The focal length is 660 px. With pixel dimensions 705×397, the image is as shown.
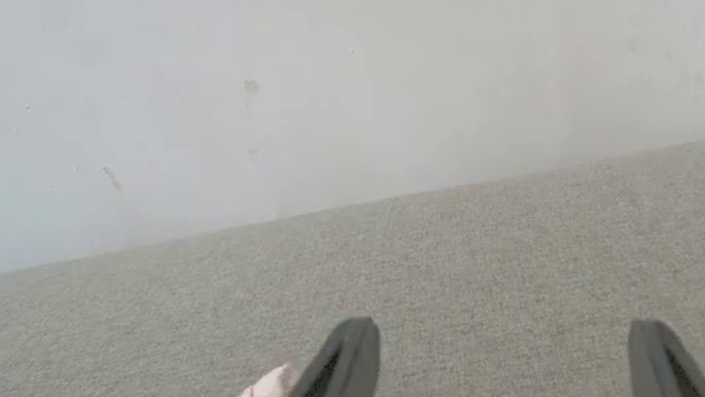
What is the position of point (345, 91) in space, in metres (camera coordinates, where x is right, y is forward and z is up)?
(-0.004, 0.475, 0.073)

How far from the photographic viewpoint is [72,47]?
1.582ft

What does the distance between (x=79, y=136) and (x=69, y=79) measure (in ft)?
0.139

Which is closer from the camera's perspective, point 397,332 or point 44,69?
point 397,332

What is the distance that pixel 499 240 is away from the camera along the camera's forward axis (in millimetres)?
301

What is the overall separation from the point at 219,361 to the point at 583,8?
0.317 metres

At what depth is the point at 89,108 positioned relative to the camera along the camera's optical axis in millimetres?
503

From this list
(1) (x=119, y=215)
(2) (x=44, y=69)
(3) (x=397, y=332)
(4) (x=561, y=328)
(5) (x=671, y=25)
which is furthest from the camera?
(1) (x=119, y=215)

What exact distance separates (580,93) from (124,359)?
1.087 ft

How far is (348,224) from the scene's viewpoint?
1.196 ft

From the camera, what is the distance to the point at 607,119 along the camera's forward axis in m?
0.460

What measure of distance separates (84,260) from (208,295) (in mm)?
127

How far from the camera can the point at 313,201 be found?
1.706ft

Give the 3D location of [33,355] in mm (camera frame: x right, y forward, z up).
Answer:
(-136, 315, -69)

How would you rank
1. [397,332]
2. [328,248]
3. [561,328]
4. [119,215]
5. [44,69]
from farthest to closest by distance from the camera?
[119,215]
[44,69]
[328,248]
[397,332]
[561,328]

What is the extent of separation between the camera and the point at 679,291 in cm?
23.3

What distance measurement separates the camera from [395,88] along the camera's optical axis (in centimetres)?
46.9

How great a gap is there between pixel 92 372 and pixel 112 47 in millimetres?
258

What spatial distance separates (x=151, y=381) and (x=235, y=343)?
0.108 ft

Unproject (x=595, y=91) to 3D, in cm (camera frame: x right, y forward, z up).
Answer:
(17.0, 45.1, 7.7)

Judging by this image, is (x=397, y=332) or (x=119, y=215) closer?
(x=397, y=332)

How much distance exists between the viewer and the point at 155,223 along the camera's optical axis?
1.795 ft

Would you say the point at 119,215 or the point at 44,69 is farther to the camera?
the point at 119,215
